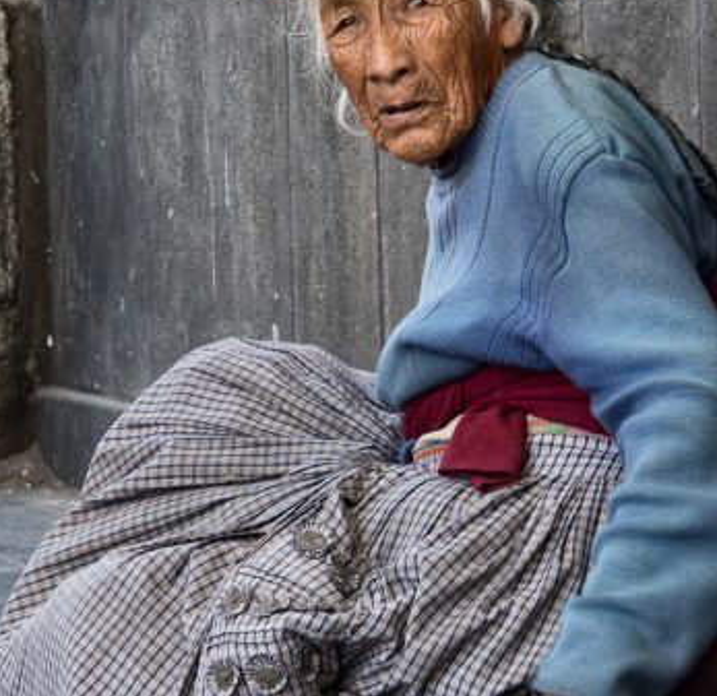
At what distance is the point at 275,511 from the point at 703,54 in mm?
999

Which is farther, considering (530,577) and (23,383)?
(23,383)

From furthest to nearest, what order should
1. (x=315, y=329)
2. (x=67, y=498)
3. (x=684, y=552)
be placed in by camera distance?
(x=67, y=498)
(x=315, y=329)
(x=684, y=552)

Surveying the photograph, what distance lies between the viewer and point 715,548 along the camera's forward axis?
3.11 meters

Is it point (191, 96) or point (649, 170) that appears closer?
point (649, 170)

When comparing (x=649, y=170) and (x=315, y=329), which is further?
(x=315, y=329)

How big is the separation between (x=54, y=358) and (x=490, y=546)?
3839 mm

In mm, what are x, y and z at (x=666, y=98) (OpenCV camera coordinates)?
(474, -385, 4190)

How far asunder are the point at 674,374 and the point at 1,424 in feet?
13.8

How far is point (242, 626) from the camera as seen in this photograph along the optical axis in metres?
3.40

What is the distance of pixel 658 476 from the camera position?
10.2ft

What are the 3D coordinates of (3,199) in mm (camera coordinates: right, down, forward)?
(-930, -389, 7144)

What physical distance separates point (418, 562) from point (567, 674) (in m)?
0.45

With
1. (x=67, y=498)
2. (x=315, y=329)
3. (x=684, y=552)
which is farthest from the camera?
(x=67, y=498)

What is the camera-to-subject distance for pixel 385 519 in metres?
3.56

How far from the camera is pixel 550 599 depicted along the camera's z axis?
342 cm

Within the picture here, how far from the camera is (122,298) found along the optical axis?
672 cm

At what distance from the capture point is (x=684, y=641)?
3084 mm

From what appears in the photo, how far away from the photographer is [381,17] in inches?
140

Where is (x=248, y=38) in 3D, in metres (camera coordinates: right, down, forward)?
(-0.24, -0.67, 5.92)

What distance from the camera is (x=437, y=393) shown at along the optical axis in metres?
3.66

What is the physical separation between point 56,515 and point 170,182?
85 centimetres

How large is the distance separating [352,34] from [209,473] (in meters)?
0.63
